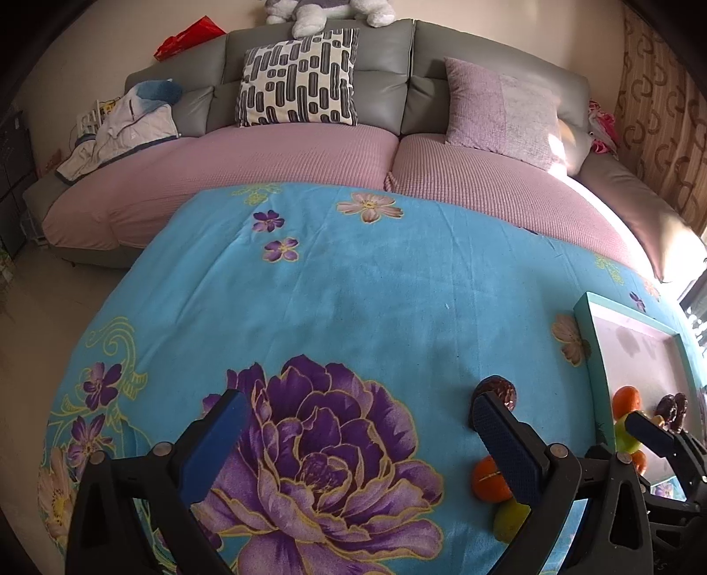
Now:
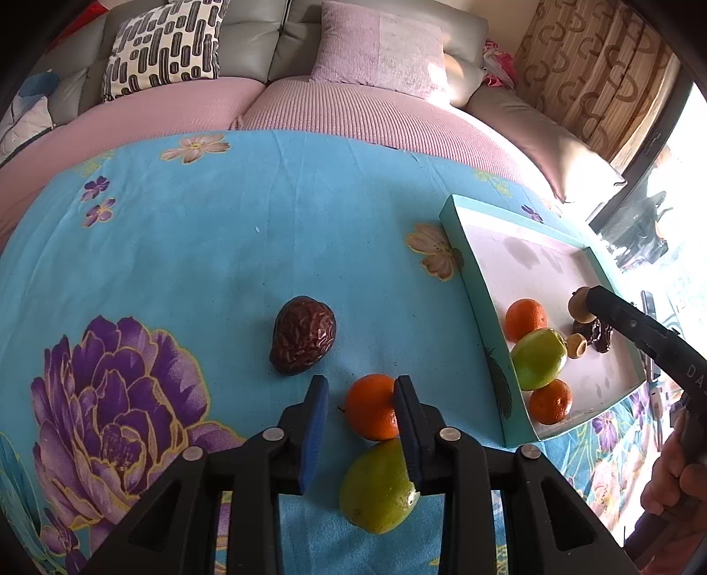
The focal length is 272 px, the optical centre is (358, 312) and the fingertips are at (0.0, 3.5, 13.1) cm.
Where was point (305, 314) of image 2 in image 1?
[502, 390]
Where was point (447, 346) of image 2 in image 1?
[573, 419]
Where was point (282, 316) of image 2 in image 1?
[479, 388]
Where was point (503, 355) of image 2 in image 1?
[609, 429]
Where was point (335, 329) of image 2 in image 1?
[513, 400]
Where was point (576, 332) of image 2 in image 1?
[658, 414]
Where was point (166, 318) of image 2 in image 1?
[377, 372]
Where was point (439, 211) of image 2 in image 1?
[574, 303]
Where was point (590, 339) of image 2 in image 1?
[667, 420]
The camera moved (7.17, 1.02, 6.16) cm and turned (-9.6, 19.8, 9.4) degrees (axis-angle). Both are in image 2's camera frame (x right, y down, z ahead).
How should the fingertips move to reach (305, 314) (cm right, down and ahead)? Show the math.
Match in image 1: (502, 390)
Lens distortion: too large to triangulate
Estimated depth: about 14.2 cm
Right of the camera = (x - centre x) * depth / focal length = (305 - 358) * 14.2 / 272 = -2.8 cm
Down from the camera = (y - centre y) * depth / focal length = (314 - 312) * 14.2 / 272 = 0.1 cm
From the fingertips = (right, down, depth) - fingertips = (-2.8, 0.1, 14.2) - (0.0, 3.5, 13.1) = (-2.8, -3.4, 1.1) cm
Would closing now pinch that exact spot? no
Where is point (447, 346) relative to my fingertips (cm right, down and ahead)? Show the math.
Match in image 1: (573, 419)
Lens distortion: too large to triangulate
Estimated depth: about 18.5 cm
Right of the camera: about 6.4 cm
Down from the camera: about 2.5 cm
From the fingertips = (right, down, depth) - fingertips = (6.4, 2.5, 18.5) - (0.0, 3.5, 13.1) = (6.4, -1.0, 5.4) cm
Would closing now pinch that exact spot? no
